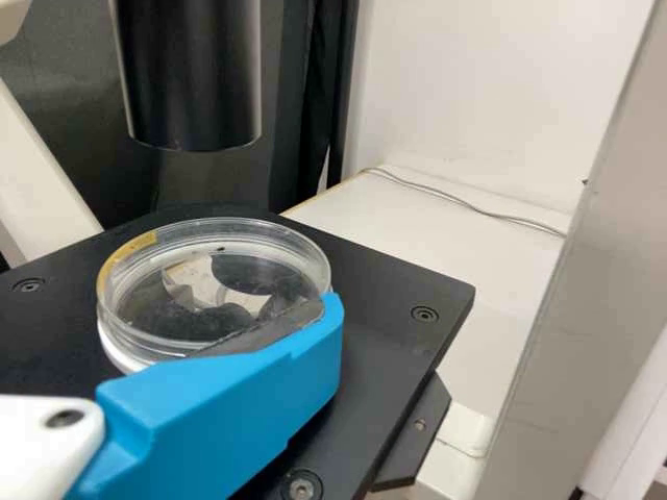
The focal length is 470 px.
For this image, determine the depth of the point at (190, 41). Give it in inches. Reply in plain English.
The depth of the point at (190, 41) is 5.3 in.
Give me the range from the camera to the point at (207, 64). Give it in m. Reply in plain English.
Looking through the camera, the point at (207, 64) is about 0.139 m away.
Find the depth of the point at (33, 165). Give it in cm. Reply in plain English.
In camera coordinates, the point at (33, 165) has a depth of 25.0 cm.
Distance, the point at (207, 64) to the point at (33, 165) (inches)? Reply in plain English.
Going straight from the point at (207, 64) to the point at (33, 165) covers 6.5 in.
